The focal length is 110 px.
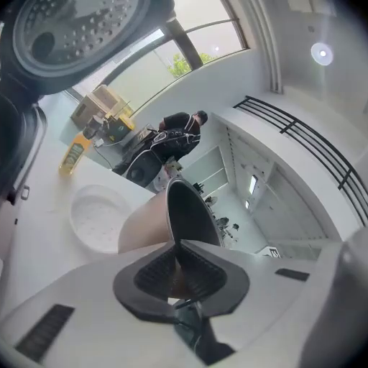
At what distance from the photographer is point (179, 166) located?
3.629 metres

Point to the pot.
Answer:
(190, 212)

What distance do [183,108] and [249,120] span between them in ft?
4.951

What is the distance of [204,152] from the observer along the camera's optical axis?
3.630 m

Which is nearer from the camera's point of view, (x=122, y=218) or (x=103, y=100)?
(x=122, y=218)

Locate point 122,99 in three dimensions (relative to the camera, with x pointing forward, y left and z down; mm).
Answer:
(1845, 1347, -1907)

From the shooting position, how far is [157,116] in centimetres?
225.8

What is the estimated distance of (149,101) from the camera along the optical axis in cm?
207.4

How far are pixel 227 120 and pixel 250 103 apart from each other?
1132 millimetres

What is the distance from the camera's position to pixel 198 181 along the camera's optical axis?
191.83 inches

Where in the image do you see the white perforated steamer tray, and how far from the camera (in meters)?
(97, 220), 0.259 meters

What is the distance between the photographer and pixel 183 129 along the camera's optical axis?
1067 mm

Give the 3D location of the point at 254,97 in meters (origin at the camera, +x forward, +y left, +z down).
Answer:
(2.297, -2.001, -2.380)

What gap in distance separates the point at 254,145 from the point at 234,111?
3.106 ft

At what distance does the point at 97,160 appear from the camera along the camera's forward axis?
133.4 cm

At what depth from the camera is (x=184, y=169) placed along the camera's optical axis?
13.027 feet

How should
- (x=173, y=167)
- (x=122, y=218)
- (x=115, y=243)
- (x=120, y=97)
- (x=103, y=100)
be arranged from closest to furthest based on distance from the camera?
1. (x=115, y=243)
2. (x=122, y=218)
3. (x=103, y=100)
4. (x=120, y=97)
5. (x=173, y=167)

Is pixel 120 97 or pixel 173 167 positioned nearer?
pixel 120 97

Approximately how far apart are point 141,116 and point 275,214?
479.8 cm
